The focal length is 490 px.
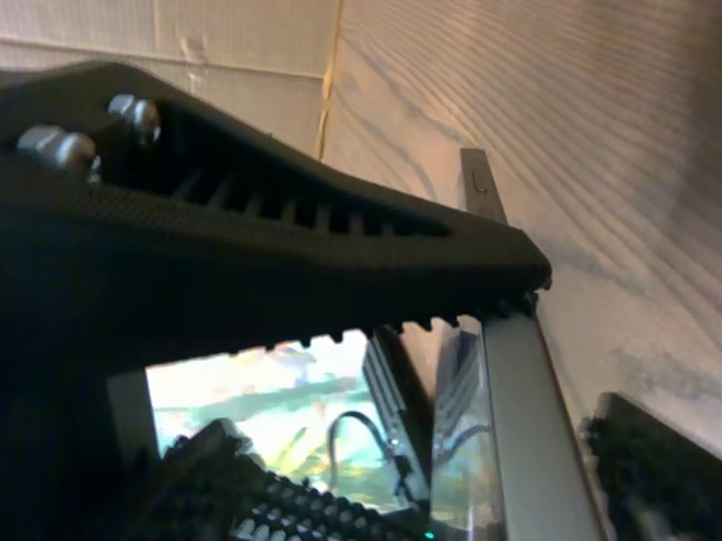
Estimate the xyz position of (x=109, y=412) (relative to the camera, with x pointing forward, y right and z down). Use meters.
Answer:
(0.099, -0.049, 0.028)

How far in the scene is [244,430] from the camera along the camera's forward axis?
3.621 ft

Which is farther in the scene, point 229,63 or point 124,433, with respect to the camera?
point 229,63

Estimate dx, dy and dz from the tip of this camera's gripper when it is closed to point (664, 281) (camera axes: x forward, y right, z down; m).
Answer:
(0.086, 0.111, -0.030)

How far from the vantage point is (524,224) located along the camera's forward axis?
268mm

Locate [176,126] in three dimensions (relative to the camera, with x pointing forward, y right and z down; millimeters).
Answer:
(77, -28, -22)

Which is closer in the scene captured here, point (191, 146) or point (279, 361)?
point (191, 146)

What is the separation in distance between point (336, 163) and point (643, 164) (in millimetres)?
515

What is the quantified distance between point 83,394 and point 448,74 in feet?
1.068

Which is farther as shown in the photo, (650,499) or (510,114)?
(510,114)

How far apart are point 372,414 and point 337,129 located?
380mm

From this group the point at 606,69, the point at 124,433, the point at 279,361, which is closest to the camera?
the point at 124,433

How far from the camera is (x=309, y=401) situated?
43.57 inches

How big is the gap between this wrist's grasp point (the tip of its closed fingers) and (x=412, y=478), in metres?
0.287

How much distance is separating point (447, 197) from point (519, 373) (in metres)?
0.306

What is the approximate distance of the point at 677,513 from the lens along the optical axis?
60mm

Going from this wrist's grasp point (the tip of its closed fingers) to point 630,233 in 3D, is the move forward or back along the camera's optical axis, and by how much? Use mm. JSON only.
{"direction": "forward", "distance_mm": 101}

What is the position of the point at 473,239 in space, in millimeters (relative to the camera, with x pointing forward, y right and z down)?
(70, 16, -5)

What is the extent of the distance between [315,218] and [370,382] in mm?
415

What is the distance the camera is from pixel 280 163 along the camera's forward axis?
74 mm

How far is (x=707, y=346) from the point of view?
0.163m

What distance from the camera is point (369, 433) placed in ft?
1.402

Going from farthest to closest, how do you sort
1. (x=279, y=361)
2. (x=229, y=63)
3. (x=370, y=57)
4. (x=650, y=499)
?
(x=279, y=361) → (x=229, y=63) → (x=370, y=57) → (x=650, y=499)

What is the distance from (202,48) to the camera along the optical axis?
0.639 meters

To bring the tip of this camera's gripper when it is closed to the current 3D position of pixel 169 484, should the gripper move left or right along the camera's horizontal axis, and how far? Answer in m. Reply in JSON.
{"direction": "left", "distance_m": 0.035}

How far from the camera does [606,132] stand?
207 mm

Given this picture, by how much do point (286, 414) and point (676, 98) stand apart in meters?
1.051
